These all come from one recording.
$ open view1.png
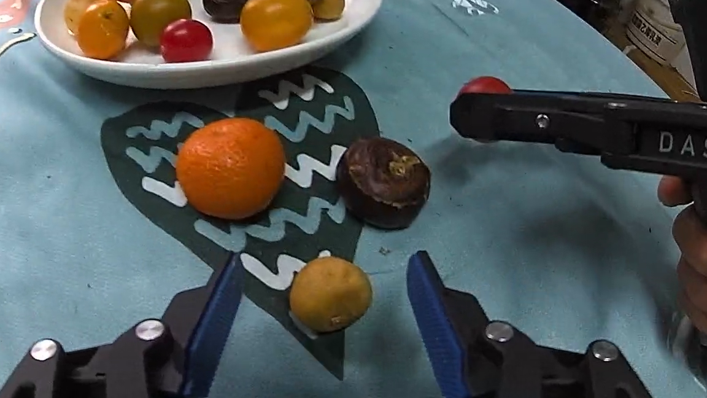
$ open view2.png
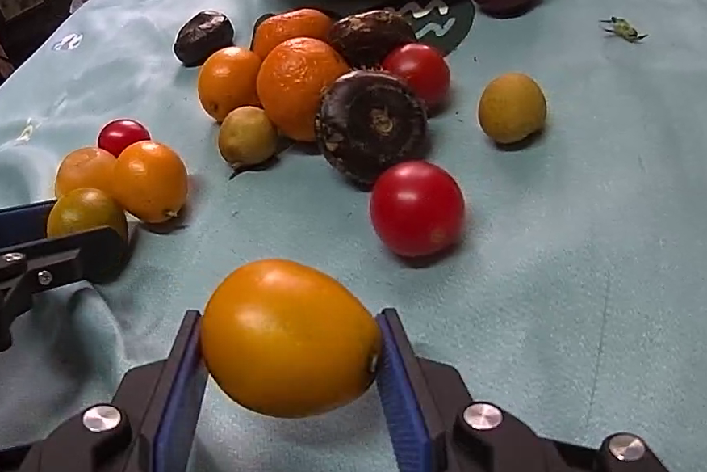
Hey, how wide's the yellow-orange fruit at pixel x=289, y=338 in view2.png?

Around 4 cm.

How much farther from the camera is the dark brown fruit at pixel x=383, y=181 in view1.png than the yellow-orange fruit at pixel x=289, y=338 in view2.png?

6 cm.

